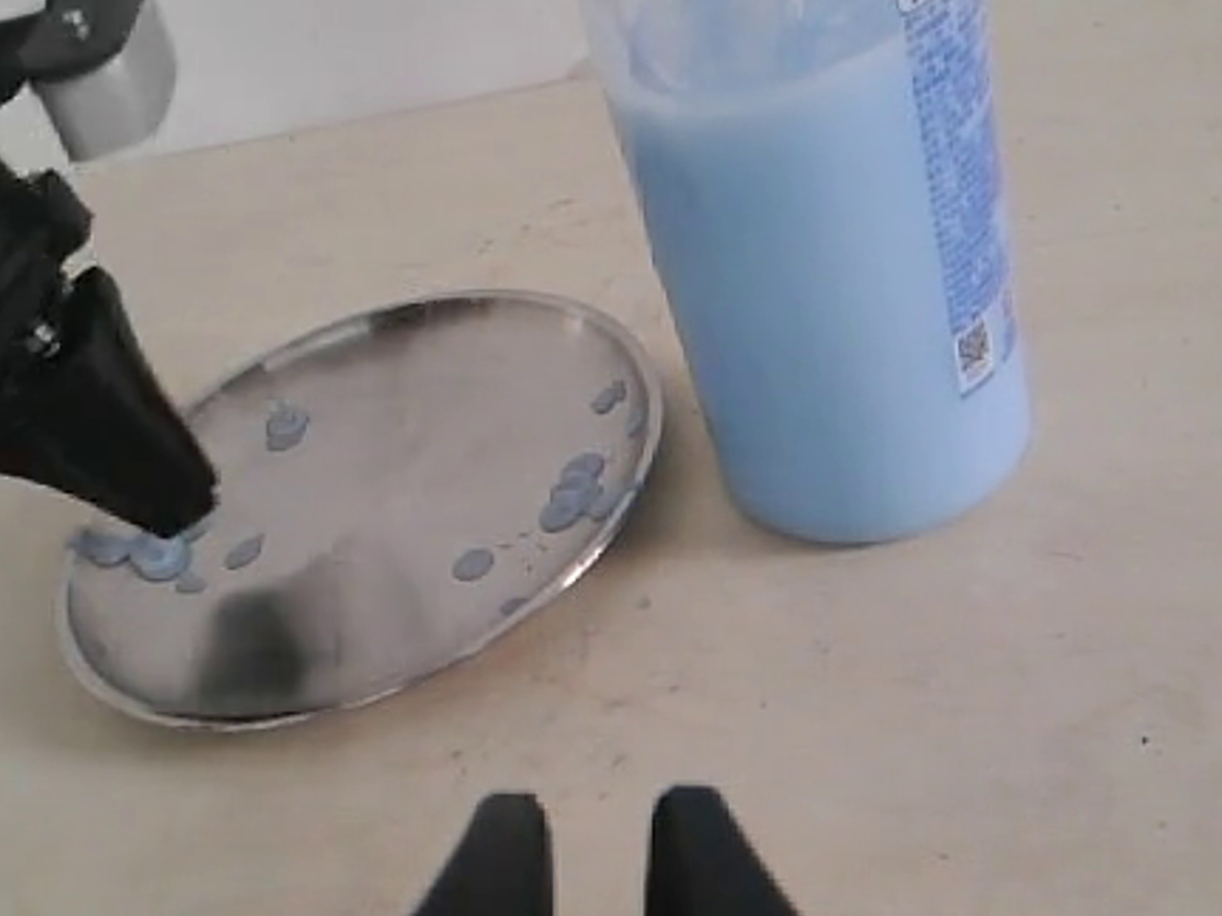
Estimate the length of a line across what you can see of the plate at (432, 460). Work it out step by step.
Real size ≈ 20.6 cm
Edges: (65, 657), (651, 364)
Size in pixels = √((651 − 65)² + (657 − 364)²) = 655 px
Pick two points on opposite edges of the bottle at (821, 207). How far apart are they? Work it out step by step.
Real size ≈ 8.6 cm
Edges: (644, 228), (1002, 187)
Size in pixels = √((1002 − 644)² + (228 − 187)²) = 360 px
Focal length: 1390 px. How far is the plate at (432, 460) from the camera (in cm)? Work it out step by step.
Distance = focal length × real size / size in pixels = 1390 × 20.6 / 655 = 43.7 cm
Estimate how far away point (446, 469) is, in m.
0.472
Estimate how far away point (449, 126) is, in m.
0.699
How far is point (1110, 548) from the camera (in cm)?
35.8
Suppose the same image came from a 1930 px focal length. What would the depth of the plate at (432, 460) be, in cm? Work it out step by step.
Distance = focal length × real size / size in pixels = 1930 × 20.6 / 655 = 60.7 cm
